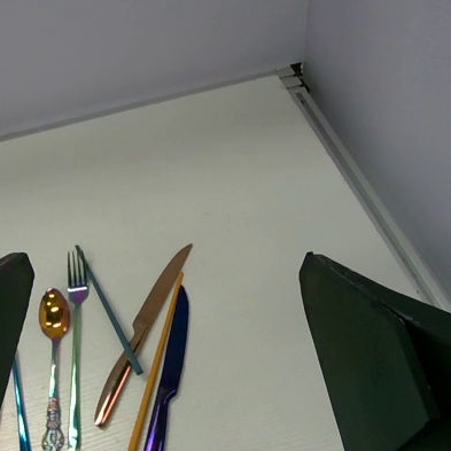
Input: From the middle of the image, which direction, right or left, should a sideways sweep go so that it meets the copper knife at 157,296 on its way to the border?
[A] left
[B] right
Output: A
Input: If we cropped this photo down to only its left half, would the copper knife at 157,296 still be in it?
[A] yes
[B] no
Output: A
